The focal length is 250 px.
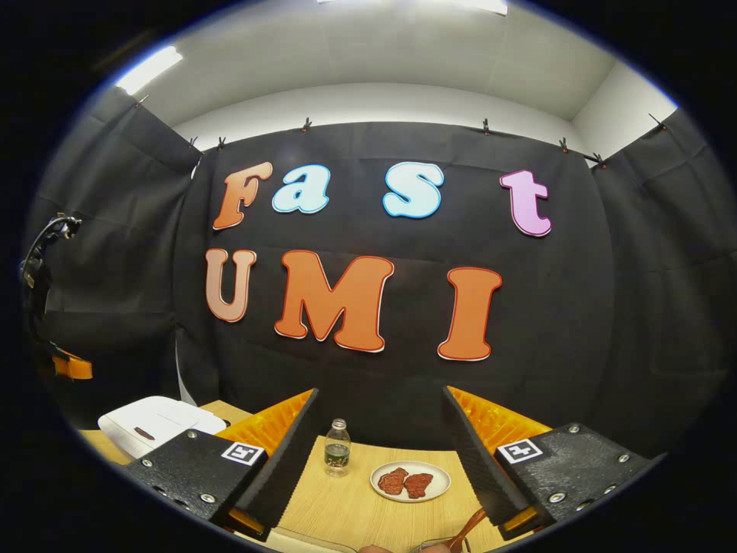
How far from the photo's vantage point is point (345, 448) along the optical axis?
42.4 cm

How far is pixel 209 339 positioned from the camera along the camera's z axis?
81.6 centimetres

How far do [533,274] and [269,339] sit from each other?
881 mm

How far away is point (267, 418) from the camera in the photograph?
0.093 m

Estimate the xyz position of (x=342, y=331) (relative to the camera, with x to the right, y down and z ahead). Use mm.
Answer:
(-79, 184, 712)

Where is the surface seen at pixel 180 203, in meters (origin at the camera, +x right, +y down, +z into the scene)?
(-0.940, -0.411, 0.907)

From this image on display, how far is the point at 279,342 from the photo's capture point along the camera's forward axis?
749mm

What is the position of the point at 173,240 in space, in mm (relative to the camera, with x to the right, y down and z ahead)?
(-931, -198, 895)

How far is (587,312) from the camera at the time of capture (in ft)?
1.881

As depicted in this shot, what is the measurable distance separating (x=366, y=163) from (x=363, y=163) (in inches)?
0.44

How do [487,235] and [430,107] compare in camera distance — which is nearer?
[487,235]

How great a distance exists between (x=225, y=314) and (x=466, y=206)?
947 millimetres

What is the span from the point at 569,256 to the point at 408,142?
2.403 feet

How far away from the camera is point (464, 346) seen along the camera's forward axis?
645mm

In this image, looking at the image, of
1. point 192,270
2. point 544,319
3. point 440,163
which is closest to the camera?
point 544,319

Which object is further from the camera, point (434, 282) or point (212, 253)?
point (212, 253)

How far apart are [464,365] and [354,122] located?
1105mm

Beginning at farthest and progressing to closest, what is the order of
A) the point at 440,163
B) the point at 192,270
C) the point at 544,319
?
the point at 192,270
the point at 440,163
the point at 544,319

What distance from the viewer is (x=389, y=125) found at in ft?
2.663

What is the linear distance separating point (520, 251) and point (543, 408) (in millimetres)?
604

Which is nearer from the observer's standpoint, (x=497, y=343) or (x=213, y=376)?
(x=497, y=343)

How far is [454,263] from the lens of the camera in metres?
0.686

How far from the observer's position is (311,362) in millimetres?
722
